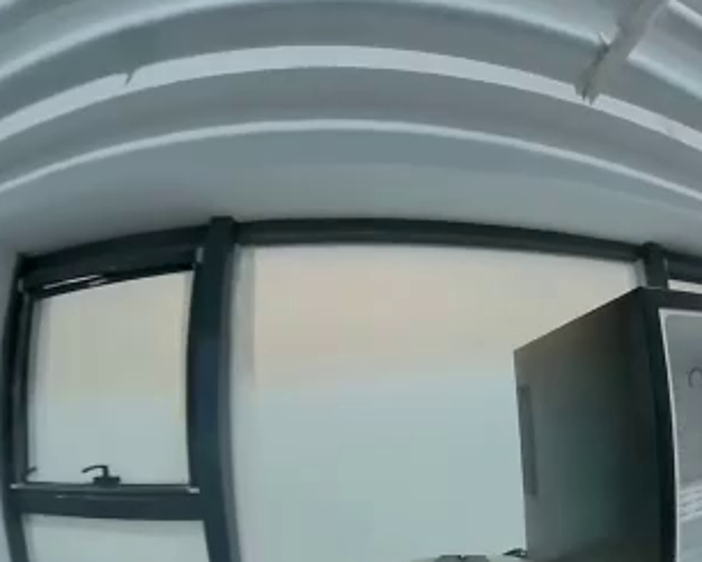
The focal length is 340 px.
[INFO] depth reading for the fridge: 20.2 cm
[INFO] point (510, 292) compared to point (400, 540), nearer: point (400, 540)
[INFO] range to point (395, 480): 92.3 cm
